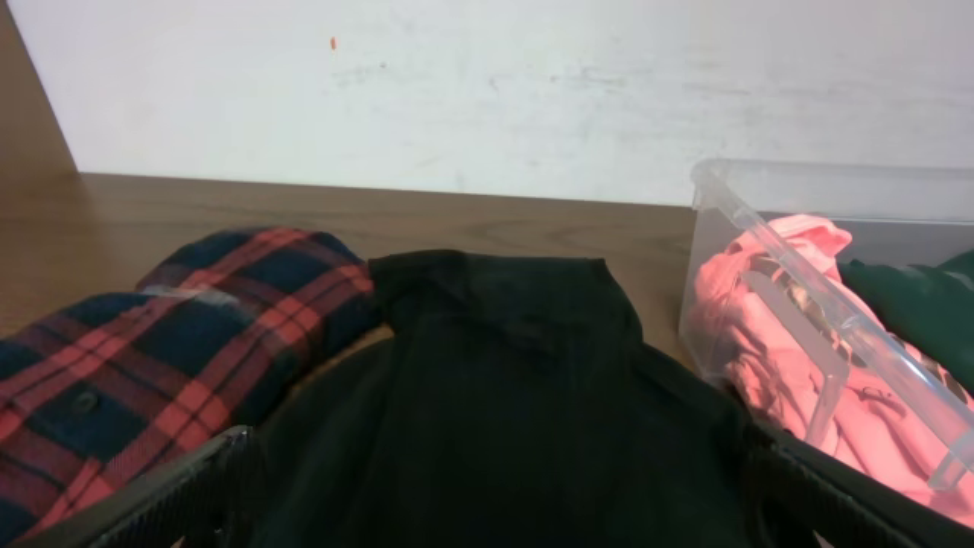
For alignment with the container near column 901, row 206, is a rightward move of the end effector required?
Yes.
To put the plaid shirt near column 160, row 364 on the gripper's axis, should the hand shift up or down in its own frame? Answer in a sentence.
To aim directly at the plaid shirt near column 160, row 364, the end effector must shift, in its own frame, down.
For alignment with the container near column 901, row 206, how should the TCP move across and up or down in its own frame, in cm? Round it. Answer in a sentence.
The in-plane displacement from the gripper axis to the container near column 901, row 206 amounts to 29 cm to the right and 4 cm down.
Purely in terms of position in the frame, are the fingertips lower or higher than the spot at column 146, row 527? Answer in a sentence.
In the frame, the fingertips appear higher than the spot at column 146, row 527.
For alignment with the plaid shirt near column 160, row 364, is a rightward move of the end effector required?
No.
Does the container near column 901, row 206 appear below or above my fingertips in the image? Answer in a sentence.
The container near column 901, row 206 appears above the fingertips in the image.
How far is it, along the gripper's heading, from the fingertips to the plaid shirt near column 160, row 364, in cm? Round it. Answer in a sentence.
Along the tool axis, the plaid shirt near column 160, row 364 sits beyond the tool tip by 13 cm.
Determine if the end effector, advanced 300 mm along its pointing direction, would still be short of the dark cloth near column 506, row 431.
No.
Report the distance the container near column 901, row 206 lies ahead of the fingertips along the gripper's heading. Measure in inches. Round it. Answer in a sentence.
The forward offset of the container near column 901, row 206 from the gripper's fingertips along the approach axis is 10 in.
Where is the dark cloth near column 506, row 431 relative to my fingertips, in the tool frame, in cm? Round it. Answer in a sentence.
Using the gripper's own axes, the move from the fingertips to the dark cloth near column 506, row 431 is 1 cm to the right, 11 cm down and 12 cm forward.
